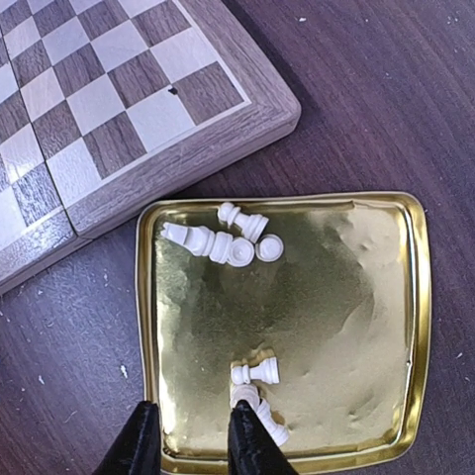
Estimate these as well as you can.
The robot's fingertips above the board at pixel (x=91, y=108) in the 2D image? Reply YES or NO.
NO

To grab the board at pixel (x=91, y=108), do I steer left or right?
left

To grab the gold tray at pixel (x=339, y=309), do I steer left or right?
right

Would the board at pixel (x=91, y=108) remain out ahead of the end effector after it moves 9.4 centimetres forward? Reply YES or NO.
YES

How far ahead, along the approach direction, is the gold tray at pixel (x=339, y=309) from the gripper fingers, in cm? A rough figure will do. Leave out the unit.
9

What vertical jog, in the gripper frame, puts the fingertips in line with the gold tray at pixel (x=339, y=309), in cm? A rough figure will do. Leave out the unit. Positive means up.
-3

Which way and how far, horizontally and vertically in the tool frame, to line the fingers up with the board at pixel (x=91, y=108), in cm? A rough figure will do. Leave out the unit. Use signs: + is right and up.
-6, 8

